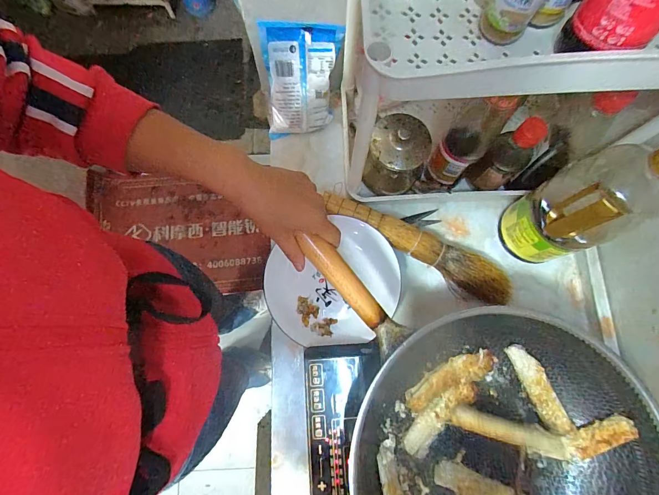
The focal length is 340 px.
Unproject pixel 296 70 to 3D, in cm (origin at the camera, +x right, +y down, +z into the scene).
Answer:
(-5.0, -26.8, 51.9)

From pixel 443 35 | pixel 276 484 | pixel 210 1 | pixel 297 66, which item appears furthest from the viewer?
pixel 210 1

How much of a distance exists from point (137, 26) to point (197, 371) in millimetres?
1838

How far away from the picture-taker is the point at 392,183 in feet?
1.66

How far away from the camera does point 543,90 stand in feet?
0.92

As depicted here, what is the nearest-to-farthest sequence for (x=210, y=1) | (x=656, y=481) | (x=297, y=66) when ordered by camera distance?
(x=656, y=481)
(x=297, y=66)
(x=210, y=1)

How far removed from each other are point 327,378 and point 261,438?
80.2cm

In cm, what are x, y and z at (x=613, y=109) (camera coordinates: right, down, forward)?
(29.8, -14.5, 35.8)

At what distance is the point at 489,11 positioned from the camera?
0.946 feet

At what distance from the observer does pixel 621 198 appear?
0.34 meters

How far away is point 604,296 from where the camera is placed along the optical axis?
1.541ft

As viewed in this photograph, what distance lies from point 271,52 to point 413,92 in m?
0.30

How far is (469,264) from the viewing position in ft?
1.59

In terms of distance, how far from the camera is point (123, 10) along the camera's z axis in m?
1.53

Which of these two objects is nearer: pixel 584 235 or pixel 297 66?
pixel 584 235

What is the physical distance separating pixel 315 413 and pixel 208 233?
99.8 centimetres

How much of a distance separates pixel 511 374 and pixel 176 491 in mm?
1164

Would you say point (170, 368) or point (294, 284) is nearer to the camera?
point (170, 368)

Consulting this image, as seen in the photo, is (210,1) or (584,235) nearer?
(584,235)

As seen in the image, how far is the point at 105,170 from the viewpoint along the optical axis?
29.5 cm

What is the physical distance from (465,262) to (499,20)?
29.6cm

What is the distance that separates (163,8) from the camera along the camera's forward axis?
4.925 ft

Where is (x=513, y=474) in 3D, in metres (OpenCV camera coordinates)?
(0.213, 0.262, 0.396)
